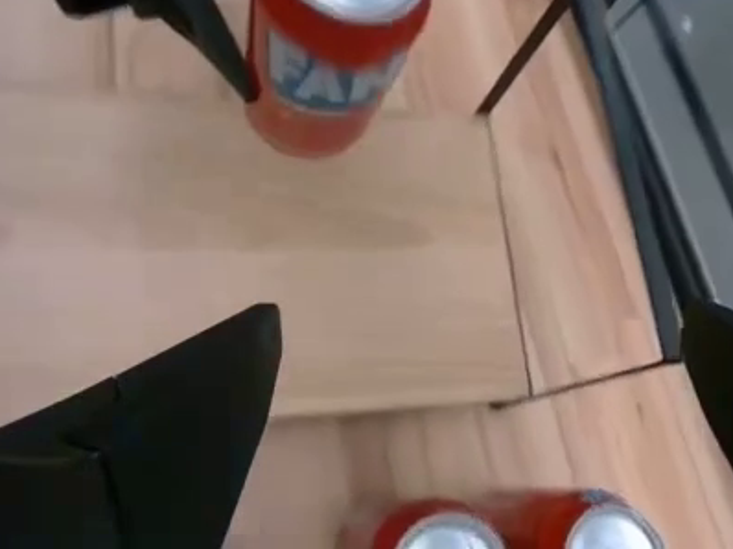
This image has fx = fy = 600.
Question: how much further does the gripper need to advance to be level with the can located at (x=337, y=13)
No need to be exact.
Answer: 107 millimetres.

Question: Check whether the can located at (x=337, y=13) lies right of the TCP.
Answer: No.

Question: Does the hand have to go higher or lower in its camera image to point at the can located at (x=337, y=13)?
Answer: Up.

